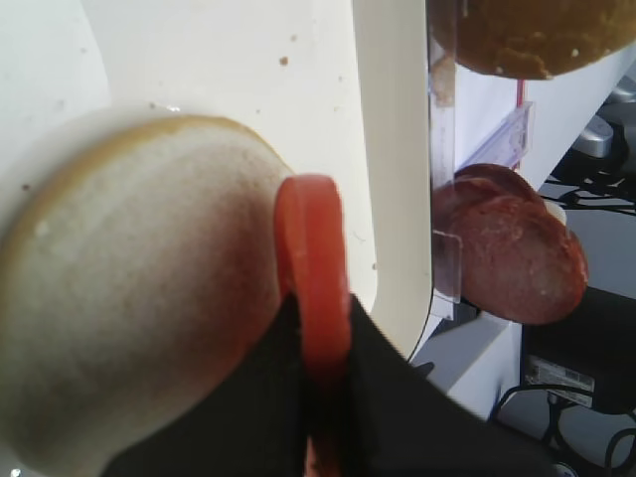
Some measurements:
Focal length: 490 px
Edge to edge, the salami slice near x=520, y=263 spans 5.1 cm.
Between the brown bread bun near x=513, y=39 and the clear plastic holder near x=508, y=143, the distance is 16.4 cm.
